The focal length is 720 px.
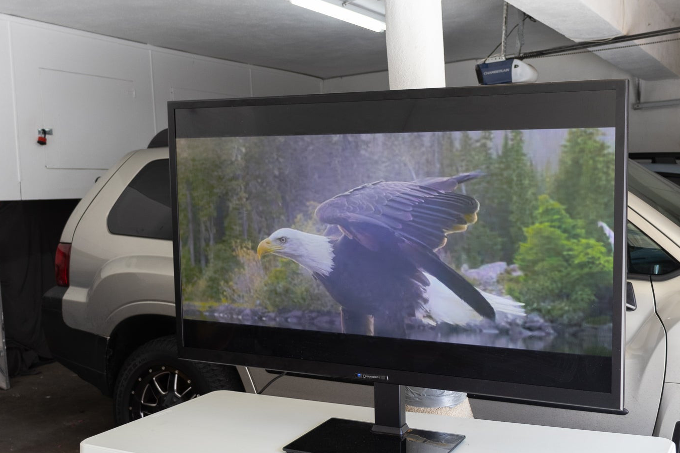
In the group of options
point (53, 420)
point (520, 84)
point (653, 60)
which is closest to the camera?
point (520, 84)

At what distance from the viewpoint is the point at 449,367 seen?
6.49ft

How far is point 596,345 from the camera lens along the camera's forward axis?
1.79 meters

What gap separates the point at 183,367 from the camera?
375cm

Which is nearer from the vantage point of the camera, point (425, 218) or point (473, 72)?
point (425, 218)

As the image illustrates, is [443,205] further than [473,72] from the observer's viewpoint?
No

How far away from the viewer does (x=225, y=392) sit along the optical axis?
268 cm

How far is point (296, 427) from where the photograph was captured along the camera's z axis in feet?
7.32

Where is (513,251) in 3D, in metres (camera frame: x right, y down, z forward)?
(0.46, 0.06, 1.86)

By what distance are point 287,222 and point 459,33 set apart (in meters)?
6.08

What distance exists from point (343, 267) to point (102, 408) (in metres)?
4.15

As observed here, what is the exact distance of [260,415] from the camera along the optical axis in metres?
2.38

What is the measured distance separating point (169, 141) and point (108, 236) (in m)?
1.95

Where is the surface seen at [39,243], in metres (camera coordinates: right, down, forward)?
(-2.98, 0.17, 7.40)

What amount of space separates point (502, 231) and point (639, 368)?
1.27m

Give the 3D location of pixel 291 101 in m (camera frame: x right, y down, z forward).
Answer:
(-0.14, -0.37, 2.14)

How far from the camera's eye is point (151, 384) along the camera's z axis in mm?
3866

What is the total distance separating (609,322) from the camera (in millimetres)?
1766

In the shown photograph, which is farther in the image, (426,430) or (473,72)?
(473,72)

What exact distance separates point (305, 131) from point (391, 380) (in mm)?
766

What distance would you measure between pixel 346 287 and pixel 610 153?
83cm

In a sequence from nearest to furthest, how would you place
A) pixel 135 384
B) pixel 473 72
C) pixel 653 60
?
pixel 135 384 < pixel 653 60 < pixel 473 72

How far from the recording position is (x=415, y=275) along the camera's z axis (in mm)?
1987
